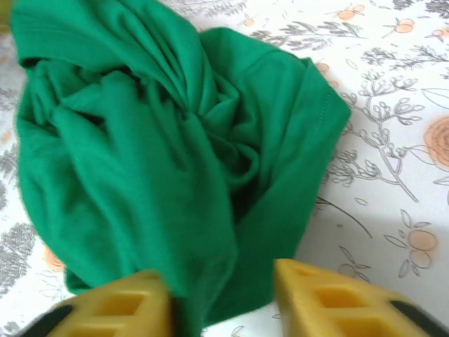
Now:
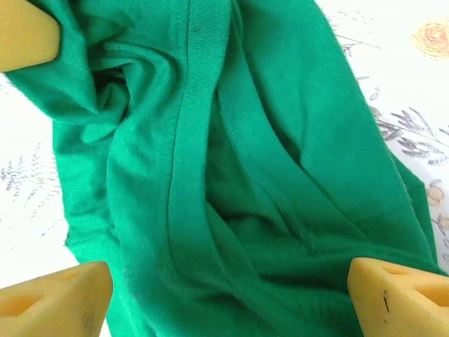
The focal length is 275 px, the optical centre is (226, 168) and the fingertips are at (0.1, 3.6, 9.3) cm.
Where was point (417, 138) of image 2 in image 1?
[301, 37]
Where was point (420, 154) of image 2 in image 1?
[305, 46]
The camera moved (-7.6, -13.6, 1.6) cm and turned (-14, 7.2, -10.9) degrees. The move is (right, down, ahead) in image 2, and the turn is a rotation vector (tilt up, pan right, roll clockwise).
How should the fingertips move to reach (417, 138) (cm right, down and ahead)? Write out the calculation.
In image 1: (301, 37)
Lens distortion: small
Without the rotation = (301, 37) rotated by (14, -7.2, 10.9) degrees = (306, -35)
Shift in y = -35 - 138 = -173 px
Pixels from centre = -35 - 168 = -203 px
Depth = (focal length * move down - pixels from centre * move ahead) / shift = (275 * (-13.6) - (-203) * 1.6) / (-173) = (-3740 - (-324.8)) / (-173) = -3415.2 / (-173) = 19.7 cm
Right of the camera ~ 13.9 cm
Down from the camera ~ -2.2 cm
Offset = (right, down, depth) - fingertips = (13.9, -2.2, 19.7) - (0.1, 3.6, 9.3) = (13.8, -5.8, 10.4) cm
Between the fingers? no
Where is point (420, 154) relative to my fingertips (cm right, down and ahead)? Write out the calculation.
In image 1: (305, 46)
Lens distortion: small
Without the rotation = (305, 46) rotated by (14, -7.2, 10.9) degrees = (308, -22)
Shift in y = -22 - 154 = -176 px
Pixels from centre = -22 - 168 = -190 px
Depth = (focal length * move down - pixels from centre * move ahead) / shift = (275 * (-13.6) - (-190) * 1.6) / (-176) = (-3740 - (-304)) / (-176) = -3436 / (-176) = 19.5 cm
Right of the camera ~ 14.0 cm
Down from the camera ~ -1.0 cm
Offset = (right, down, depth) - fingertips = (14.0, -1.0, 19.5) - (0.1, 3.6, 9.3) = (13.9, -4.6, 10.2) cm
Between the fingers? no
